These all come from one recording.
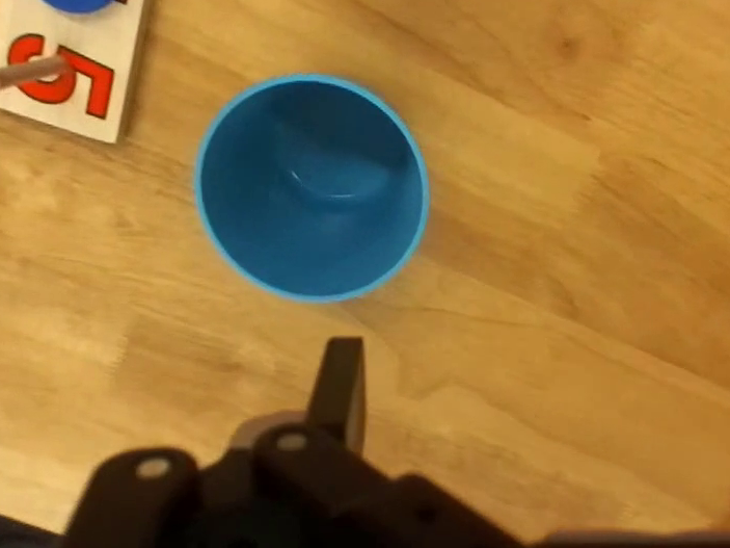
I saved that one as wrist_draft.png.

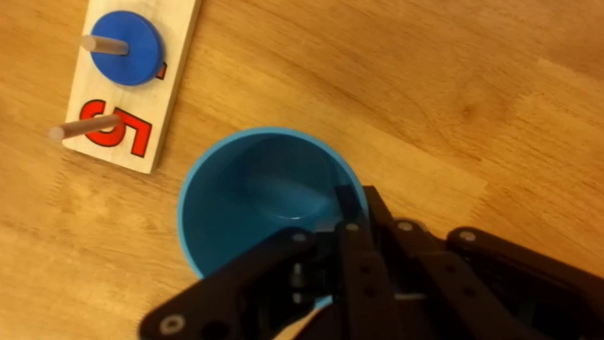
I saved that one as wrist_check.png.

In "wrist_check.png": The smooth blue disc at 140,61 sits 20.3 centimeters from the camera.
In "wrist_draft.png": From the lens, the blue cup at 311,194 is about 34.3 centimeters away.
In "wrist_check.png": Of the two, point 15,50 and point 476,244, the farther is point 15,50.
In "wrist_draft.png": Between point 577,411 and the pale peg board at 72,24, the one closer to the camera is the pale peg board at 72,24.
